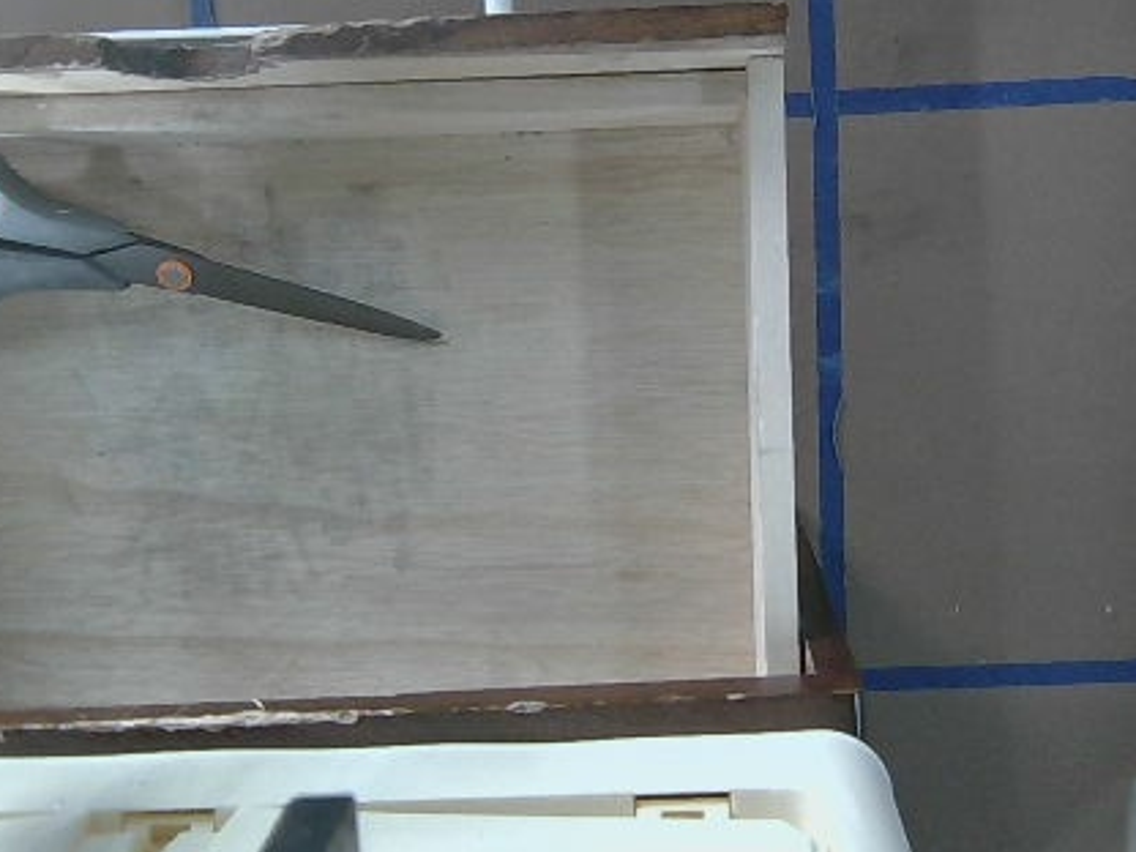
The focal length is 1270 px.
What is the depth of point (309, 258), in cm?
39.8
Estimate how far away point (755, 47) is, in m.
0.338
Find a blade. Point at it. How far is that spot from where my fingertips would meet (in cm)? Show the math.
Where the fingertips would meet: pixel (736, 811), depth ≈ 16.0 cm
Blade: pixel (135, 266), depth ≈ 37.8 cm
Forward = object depth − fingertip depth = 37.8 − 16.0 = 21.8 cm
Right of the fingertips ≈ -16.3 cm
Down from the fingertips ≈ -8.4 cm
Straight-line distance = √(forward² + right² + down²) = √(21.8² + (-16.3)² + (-8.4)²) = 28.5 cm
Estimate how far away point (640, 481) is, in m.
0.397
